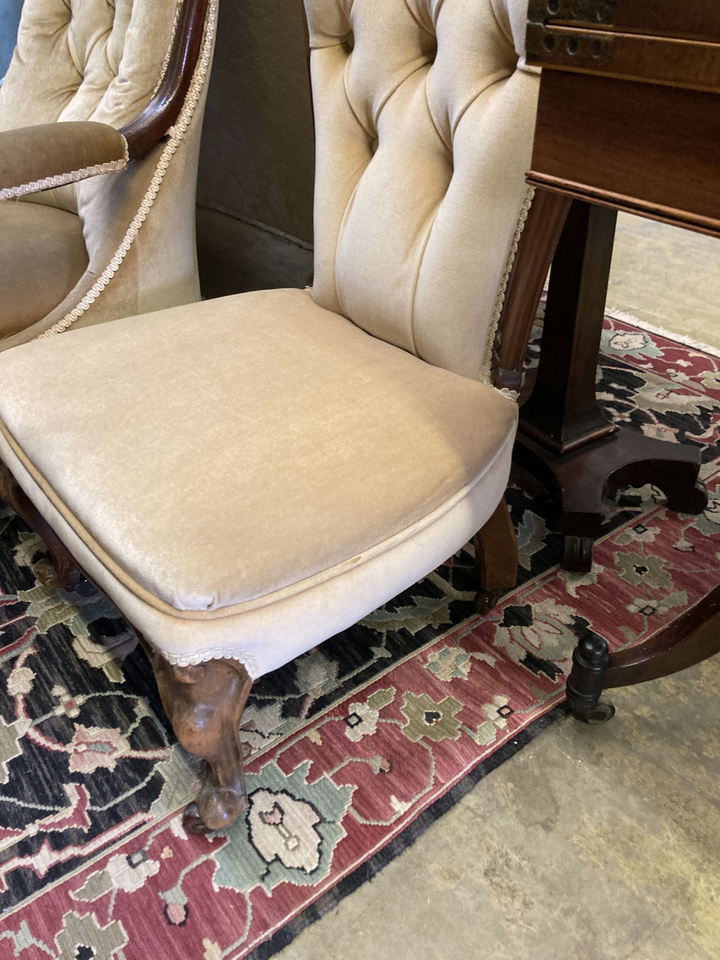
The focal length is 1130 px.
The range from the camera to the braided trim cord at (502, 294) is 1.26 metres.
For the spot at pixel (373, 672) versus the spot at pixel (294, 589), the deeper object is the spot at pixel (373, 672).
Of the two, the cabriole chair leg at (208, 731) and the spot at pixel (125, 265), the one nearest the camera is the cabriole chair leg at (208, 731).
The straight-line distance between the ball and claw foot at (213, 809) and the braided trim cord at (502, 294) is 0.65 metres.
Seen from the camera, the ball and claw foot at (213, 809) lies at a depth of 1.23 metres.
